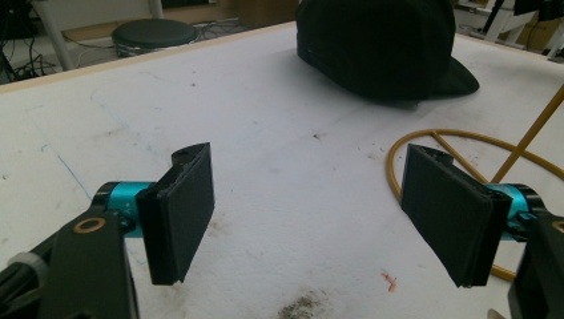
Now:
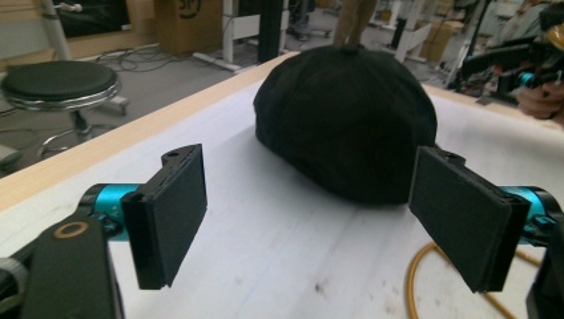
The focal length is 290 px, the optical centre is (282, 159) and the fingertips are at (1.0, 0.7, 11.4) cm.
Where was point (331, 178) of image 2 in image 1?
[346, 70]
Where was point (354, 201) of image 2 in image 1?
[368, 98]
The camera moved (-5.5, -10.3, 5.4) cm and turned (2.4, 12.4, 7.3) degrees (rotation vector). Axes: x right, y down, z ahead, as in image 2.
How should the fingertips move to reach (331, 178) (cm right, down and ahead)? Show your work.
Same point in image 1: (346, 70)
Lens distortion: small
Corrected for the turn = (346, 70) rotated by (-2.4, -12.4, -7.3) degrees = (271, 82)
Shift in y = 82 - 178 = -96 px
Pixels from centre = 82 - 159 = -77 px
Depth = (focal length × move down - pixels from centre × move ahead) / shift = (290 × (-10.3) - (-77) × 5.4) / (-96) = (-2987 - (-415.8)) / (-96) = -2571.2 / (-96) = 26.8 cm
Right of the camera = (x - centre x) × depth / focal length = (331 - 282) × 26.8 / 290 = 4.5 cm
Down from the camera = (y - centre y) × depth / focal length = (178 - 159) × 26.8 / 290 = 1.8 cm
Offset = (right, down, depth) - fingertips = (4.5, 1.8, 26.8) - (1.0, 0.7, 11.4) = (3.5, 1.1, 15.4) cm
Would closing now pinch that exact spot? no
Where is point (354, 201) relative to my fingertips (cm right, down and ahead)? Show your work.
Same point in image 1: (368, 98)
Lens distortion: small
Corrected for the turn = (368, 98) rotated by (-2.4, -12.4, -7.3) degrees = (295, 106)
Shift in y = 106 - 201 = -95 px
Pixels from centre = 106 - 159 = -53 px
Depth = (focal length × move down - pixels from centre × move ahead) / shift = (290 × (-10.3) - (-53) × 5.4) / (-95) = (-2987 - (-286.2)) / (-95) = -2700.8 / (-95) = 28.4 cm
Right of the camera = (x - centre x) × depth / focal length = (354 - 282) × 28.4 / 290 = 7.1 cm
Down from the camera = (y - centre y) × depth / focal length = (201 - 159) × 28.4 / 290 = 4.1 cm
Offset = (right, down, depth) - fingertips = (7.1, 4.1, 28.4) - (1.0, 0.7, 11.4) = (6.1, 3.4, 17.0) cm
Would closing now pinch that exact spot? no
